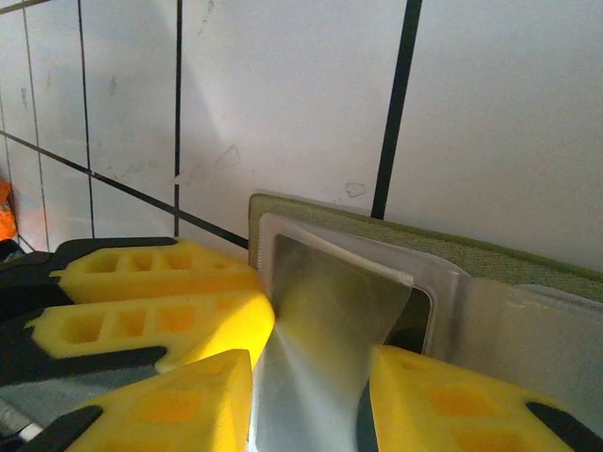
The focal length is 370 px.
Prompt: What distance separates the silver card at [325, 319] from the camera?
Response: Around 11.0 centimeters.

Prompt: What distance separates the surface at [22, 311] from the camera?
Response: Around 11.3 centimeters.

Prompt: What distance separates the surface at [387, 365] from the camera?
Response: Around 7.7 centimeters.

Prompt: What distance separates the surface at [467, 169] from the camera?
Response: Around 8.4 centimeters.

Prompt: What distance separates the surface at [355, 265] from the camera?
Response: Around 10.1 centimeters.

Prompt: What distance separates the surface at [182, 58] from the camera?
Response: Around 14.8 centimeters.

